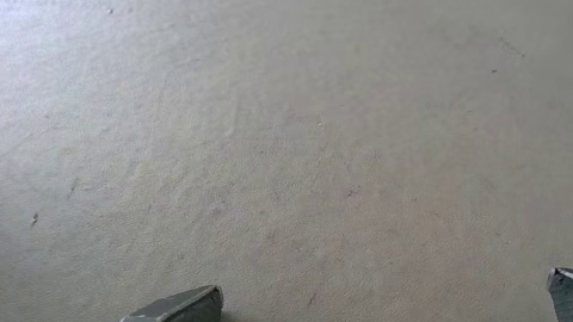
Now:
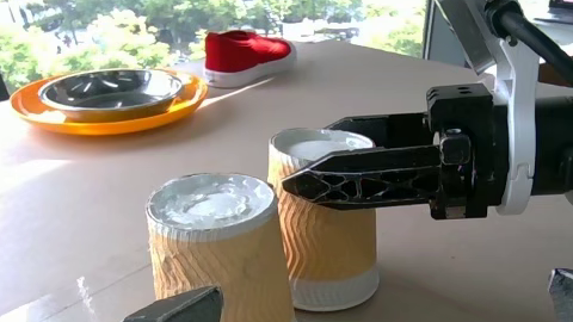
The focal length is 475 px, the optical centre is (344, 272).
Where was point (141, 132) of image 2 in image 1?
out of view
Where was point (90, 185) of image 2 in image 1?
out of view
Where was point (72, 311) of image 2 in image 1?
out of view
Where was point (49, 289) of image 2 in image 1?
out of view
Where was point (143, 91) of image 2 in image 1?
out of view
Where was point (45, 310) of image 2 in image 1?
out of view
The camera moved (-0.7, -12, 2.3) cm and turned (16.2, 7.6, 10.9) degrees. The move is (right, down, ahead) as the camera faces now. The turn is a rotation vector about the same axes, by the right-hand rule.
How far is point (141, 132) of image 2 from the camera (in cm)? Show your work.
Same point in image 1: out of view, so can't triangulate
Depth ≈ 48.7 cm
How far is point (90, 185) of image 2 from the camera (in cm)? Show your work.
Same point in image 1: out of view, so can't triangulate
Depth ≈ 39.2 cm
